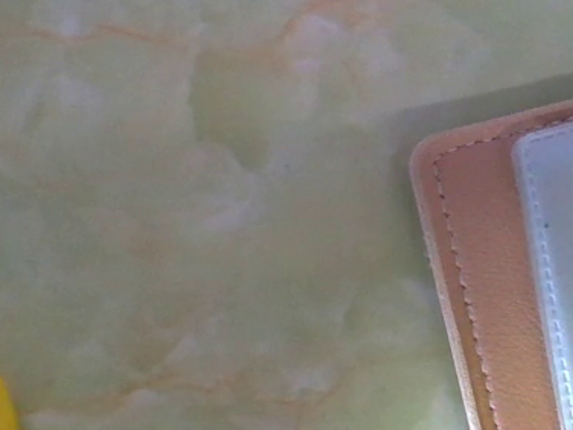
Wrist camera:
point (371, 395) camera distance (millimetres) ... 101
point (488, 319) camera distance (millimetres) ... 99
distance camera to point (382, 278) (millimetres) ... 100
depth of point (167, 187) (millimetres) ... 97
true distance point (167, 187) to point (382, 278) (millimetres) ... 38
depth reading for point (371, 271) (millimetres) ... 100
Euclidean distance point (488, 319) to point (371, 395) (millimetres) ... 23
